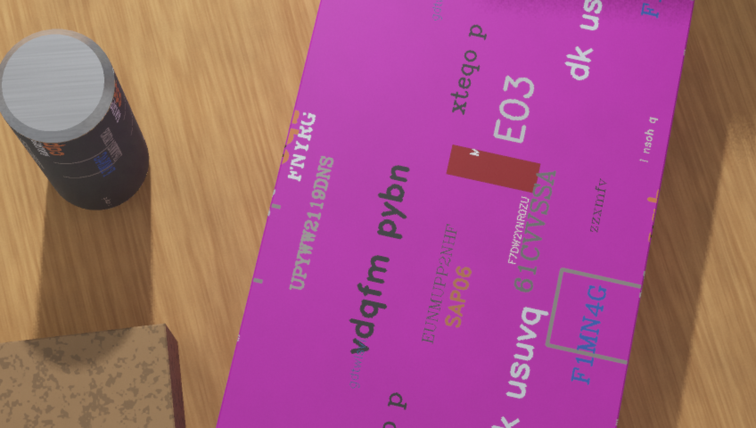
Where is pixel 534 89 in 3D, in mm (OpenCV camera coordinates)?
(78, -62, 762)

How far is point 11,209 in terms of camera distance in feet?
2.62

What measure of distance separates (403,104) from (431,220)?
6.0 centimetres

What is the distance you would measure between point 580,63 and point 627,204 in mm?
75

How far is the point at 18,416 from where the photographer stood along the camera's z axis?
2.349 ft

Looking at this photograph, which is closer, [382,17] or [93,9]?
[382,17]

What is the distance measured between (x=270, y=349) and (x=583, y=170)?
0.578ft

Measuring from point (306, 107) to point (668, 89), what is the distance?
180 mm

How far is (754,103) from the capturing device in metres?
0.82

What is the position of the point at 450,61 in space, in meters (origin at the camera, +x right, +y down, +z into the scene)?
(0.036, -0.076, 0.765)

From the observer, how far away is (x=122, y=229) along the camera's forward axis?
2.619ft

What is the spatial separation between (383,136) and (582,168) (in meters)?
0.10

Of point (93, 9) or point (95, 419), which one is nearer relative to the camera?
point (95, 419)

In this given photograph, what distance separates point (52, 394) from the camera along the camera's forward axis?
0.72m

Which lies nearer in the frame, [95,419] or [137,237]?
[95,419]

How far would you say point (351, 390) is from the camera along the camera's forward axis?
72.5 centimetres

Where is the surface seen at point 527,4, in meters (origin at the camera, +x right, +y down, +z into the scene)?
(0.075, -0.105, 0.773)

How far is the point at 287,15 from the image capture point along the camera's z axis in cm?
82.8

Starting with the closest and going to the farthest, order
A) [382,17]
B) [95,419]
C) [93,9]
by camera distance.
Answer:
[95,419], [382,17], [93,9]

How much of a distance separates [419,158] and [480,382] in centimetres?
11.3

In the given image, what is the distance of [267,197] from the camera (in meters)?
0.80

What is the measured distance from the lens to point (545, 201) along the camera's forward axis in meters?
0.75

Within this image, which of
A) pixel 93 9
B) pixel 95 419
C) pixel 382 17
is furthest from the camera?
pixel 93 9
